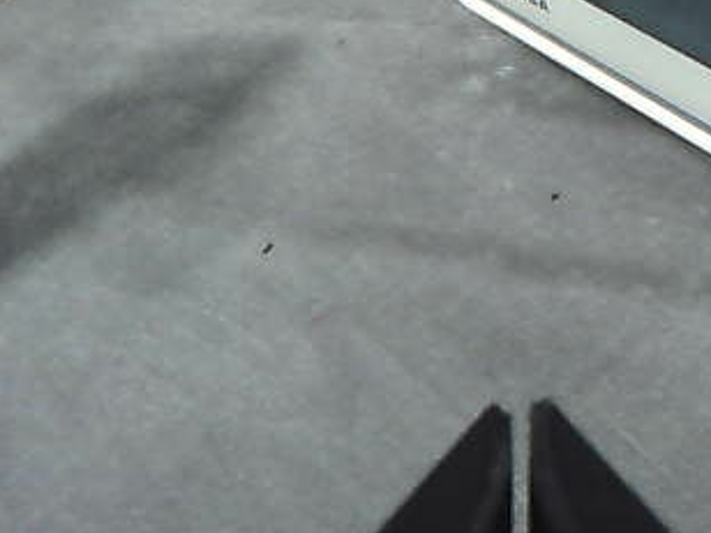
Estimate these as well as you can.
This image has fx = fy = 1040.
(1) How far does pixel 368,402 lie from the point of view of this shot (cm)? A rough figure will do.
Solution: about 39 centimeters
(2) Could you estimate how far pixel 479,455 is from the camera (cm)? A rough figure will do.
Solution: about 11 centimeters
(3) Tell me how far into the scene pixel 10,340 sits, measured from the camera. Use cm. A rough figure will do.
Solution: about 46 centimeters
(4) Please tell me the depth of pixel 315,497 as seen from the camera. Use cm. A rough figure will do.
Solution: about 38 centimeters
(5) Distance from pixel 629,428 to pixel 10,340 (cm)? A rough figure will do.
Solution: about 26 centimeters
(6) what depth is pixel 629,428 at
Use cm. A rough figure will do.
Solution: about 36 centimeters
